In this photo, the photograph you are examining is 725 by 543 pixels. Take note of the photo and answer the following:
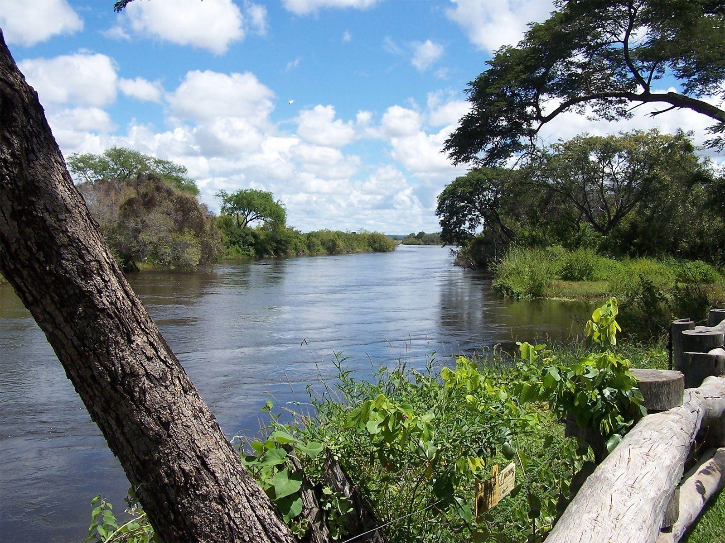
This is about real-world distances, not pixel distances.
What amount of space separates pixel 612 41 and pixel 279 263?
3864 cm

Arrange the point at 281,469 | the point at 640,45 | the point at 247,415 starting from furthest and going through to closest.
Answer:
1. the point at 640,45
2. the point at 247,415
3. the point at 281,469

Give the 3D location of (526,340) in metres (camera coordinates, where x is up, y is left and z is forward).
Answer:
(-1.38, -3.31, 11.97)

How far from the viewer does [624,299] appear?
14.0 m

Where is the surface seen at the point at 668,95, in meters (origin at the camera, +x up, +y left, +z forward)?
(2.94, -5.12, 9.92)

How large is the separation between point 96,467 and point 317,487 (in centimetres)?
435

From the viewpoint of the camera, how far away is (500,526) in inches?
121

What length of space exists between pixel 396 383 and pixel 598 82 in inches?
353

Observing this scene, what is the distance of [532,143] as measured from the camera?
37.7 ft

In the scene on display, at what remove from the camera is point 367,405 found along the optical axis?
2.49 meters

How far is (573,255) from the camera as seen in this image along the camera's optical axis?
25094 millimetres

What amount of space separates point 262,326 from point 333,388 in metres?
7.50

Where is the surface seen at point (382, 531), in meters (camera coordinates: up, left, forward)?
(-1.21, -0.09, 2.75)

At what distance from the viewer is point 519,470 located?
380 centimetres

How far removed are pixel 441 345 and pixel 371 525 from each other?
30.4 ft

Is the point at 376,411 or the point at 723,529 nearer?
the point at 376,411

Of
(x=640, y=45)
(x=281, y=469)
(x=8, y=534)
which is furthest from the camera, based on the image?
(x=640, y=45)

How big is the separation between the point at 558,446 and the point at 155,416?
2.33 meters

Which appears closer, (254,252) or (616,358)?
(616,358)

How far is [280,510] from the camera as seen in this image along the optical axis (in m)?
2.18

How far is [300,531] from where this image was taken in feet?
7.34

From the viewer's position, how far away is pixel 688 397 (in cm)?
287
